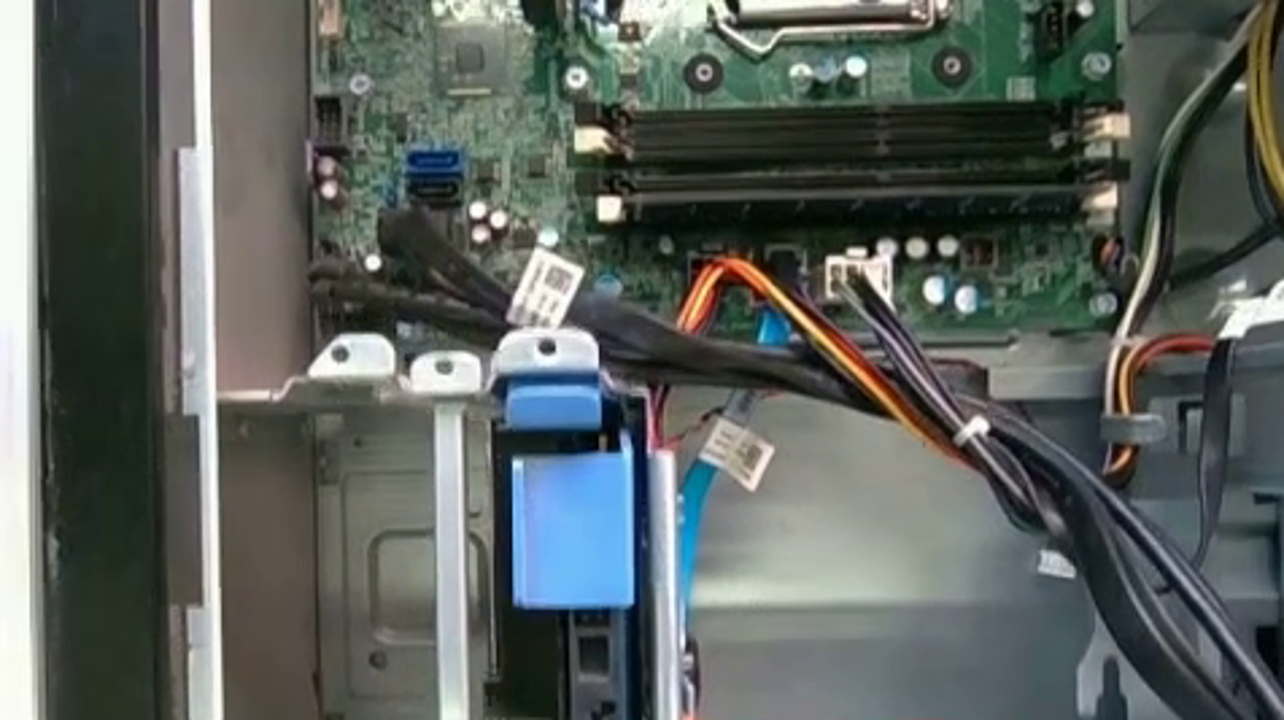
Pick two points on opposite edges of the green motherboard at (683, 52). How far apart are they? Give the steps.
Actual size ≈ 24.3 cm
Endpoints: (314, 52), (1115, 52)
Size in the image = 1115 − 314 = 801 px
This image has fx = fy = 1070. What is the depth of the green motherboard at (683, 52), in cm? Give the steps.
Depth = focal length × actual size ÷ size in the image = 1070 × 24.3 ÷ 801 = 32.5 cm
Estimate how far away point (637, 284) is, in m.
0.323
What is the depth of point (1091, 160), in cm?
30.6
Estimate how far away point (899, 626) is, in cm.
33.9
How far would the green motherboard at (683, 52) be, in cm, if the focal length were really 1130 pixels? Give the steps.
Depth = focal length × actual size ÷ size in the image = 1130 × 24.3 ÷ 801 = 34.3 cm
